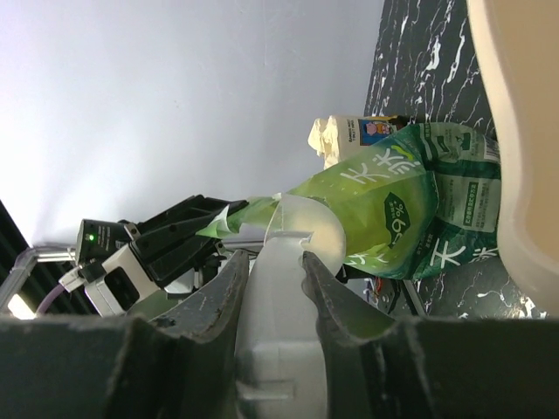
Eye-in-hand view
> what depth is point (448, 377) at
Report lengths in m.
~0.031 m
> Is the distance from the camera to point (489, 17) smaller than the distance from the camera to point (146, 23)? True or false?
true
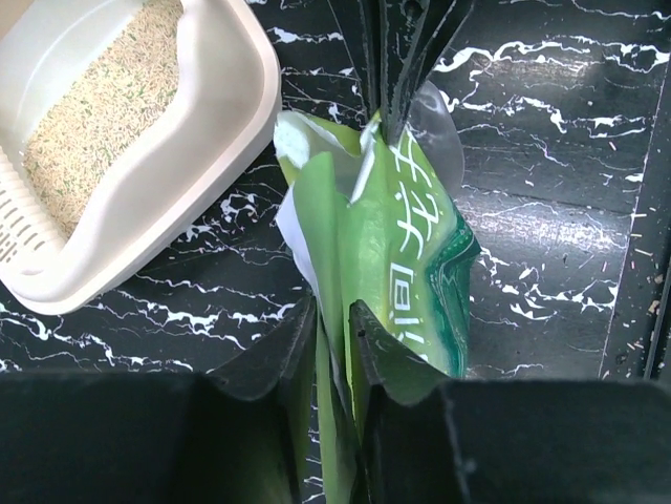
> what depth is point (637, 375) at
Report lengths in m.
~0.357 m
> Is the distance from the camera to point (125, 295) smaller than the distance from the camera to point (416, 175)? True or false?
false
